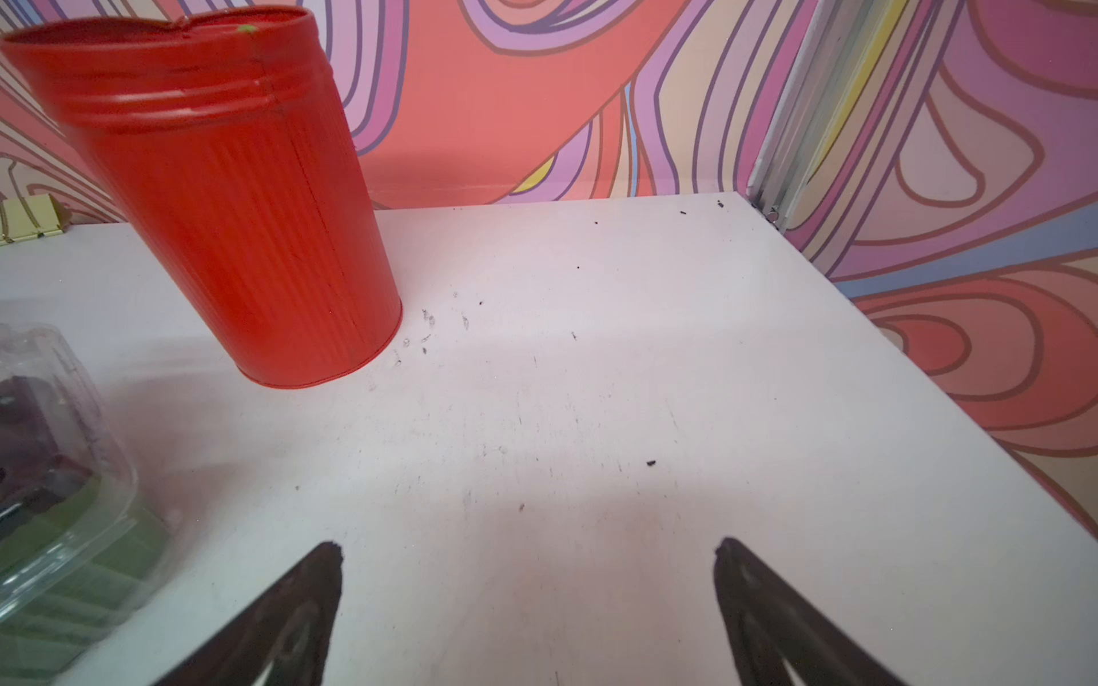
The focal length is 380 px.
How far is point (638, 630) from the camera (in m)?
0.14
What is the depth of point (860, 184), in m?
0.33
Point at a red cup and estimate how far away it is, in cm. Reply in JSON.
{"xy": [196, 106], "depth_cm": 13.9}
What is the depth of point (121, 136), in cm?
14.1
